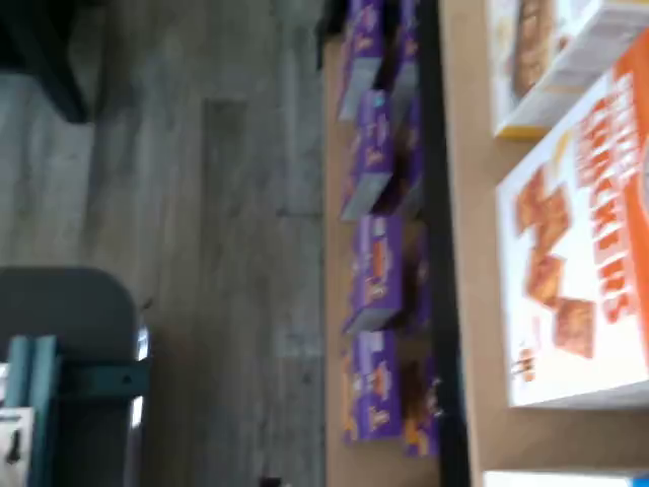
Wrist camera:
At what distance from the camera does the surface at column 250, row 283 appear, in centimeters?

Roughly 108.5 cm.

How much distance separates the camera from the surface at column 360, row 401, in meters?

Roughly 0.816 m.

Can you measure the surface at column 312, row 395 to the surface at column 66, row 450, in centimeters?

Roughly 44.6 cm.

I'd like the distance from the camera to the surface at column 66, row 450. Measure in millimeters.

Roughly 673 mm.

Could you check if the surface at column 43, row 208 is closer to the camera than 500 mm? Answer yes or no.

No.

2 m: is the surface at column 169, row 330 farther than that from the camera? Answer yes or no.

No.

